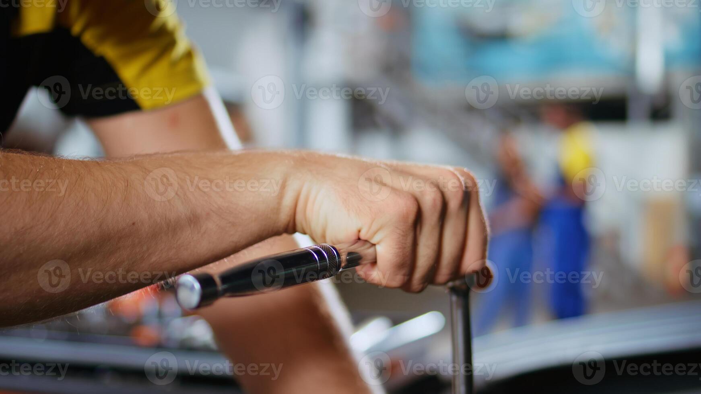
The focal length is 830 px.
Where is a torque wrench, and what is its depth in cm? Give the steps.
Location: (273, 272)
Endpoints: (176, 294), (374, 250)
Apparent span = √((374 − 176)² + (294 − 250)²) = 203 px
True span ≈ 11.5 cm
Depth = focal length × true span / apparent span = 830 × 11.5 / 203 = 47.0 cm
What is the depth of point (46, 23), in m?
0.695
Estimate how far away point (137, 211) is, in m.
0.515
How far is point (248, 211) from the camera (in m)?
0.547
